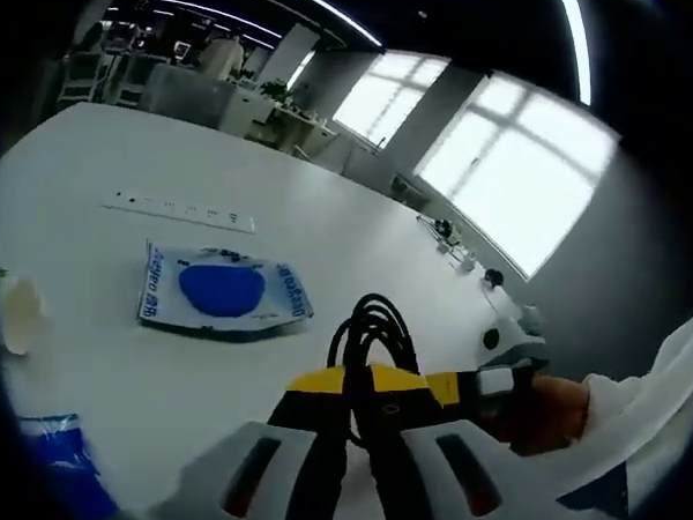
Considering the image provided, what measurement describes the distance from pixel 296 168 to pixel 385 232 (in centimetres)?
40.2

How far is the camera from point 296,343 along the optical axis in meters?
0.285

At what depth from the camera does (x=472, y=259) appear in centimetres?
115.8

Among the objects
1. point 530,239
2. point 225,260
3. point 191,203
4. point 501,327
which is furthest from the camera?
point 530,239

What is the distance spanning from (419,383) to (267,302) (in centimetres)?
23.9

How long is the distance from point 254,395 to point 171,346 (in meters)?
0.098

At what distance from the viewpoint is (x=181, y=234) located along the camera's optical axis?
301mm

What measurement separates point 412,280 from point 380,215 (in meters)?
0.394

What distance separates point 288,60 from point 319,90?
1.080m

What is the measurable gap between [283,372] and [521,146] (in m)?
2.627

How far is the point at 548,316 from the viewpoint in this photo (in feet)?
4.770

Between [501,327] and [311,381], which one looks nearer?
[311,381]

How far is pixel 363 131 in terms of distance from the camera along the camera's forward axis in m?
3.367

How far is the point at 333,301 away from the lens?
0.391 metres

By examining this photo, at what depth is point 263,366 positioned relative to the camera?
235 mm

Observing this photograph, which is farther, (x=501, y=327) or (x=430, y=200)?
(x=430, y=200)

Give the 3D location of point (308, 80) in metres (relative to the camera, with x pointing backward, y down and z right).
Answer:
(-4.775, -4.411, -0.992)

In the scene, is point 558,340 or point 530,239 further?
point 530,239

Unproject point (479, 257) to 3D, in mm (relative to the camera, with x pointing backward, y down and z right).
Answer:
(-1991, -25, 1214)

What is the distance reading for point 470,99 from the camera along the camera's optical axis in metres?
2.107

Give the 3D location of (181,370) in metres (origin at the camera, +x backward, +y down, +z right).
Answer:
(-0.175, 0.104, -0.158)

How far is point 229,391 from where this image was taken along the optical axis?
191mm

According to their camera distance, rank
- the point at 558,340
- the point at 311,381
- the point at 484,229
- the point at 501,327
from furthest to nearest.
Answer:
the point at 484,229 → the point at 558,340 → the point at 501,327 → the point at 311,381
